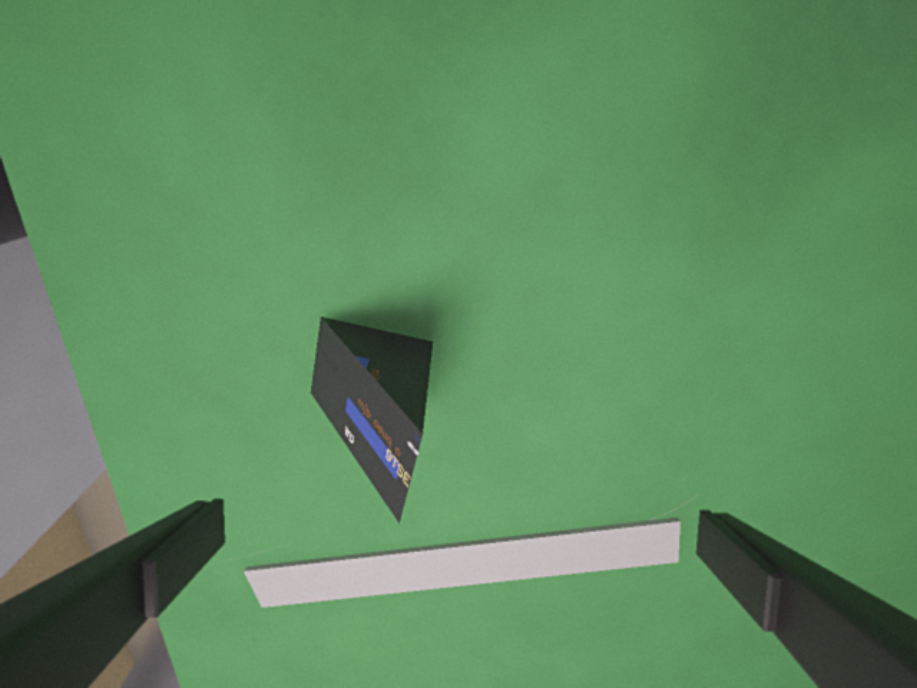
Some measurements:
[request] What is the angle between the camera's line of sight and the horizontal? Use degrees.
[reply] 64 deg
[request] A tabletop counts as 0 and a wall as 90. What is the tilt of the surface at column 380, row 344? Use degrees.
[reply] 90 deg
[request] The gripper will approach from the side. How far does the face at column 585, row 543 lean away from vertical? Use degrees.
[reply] 90 deg
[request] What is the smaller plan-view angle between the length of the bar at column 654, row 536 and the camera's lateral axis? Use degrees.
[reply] 9 deg
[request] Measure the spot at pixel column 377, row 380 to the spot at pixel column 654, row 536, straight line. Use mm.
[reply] 188 millimeters
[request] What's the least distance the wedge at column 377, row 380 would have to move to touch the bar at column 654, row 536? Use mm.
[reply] 88 millimeters
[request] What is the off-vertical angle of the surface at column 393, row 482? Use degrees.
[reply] 36 deg
